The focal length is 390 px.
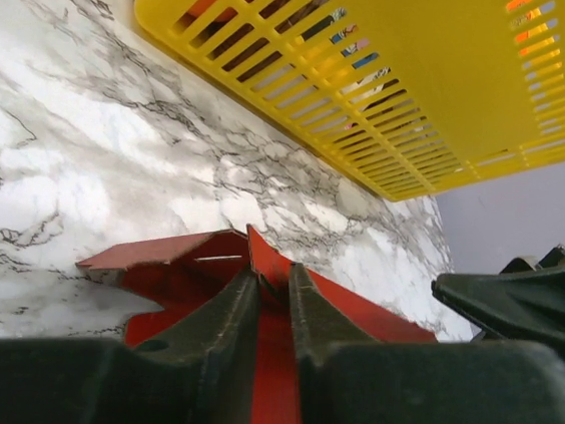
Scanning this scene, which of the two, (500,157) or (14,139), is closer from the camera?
(14,139)

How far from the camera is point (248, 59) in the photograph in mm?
266

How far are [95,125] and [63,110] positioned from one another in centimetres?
1.6

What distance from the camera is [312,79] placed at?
0.284m

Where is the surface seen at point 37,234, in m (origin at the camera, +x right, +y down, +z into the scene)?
(-0.100, 0.009, 0.161)

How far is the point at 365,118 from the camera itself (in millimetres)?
330

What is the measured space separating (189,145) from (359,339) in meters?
0.202

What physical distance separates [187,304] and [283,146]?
0.192 metres

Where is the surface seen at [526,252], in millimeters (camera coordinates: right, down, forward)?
(431, 71, 675)

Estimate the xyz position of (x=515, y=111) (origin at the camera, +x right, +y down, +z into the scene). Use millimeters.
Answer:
(195, -84, 324)

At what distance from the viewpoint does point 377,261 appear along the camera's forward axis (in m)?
0.432

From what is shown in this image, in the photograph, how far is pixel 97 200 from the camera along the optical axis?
188mm

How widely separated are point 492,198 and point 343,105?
1.825ft

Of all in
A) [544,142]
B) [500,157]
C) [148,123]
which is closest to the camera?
[148,123]

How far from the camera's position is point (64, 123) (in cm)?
18.8

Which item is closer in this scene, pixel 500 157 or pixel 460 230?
pixel 500 157

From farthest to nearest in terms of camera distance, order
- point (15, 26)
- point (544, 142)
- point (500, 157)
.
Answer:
point (500, 157), point (544, 142), point (15, 26)

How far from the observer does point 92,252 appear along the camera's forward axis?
17.7cm

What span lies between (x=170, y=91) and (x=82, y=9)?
2.47 inches

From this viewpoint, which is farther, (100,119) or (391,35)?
(391,35)

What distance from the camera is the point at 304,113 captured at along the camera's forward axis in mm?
324

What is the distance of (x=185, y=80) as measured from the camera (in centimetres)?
27.2

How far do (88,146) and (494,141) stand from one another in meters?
0.345
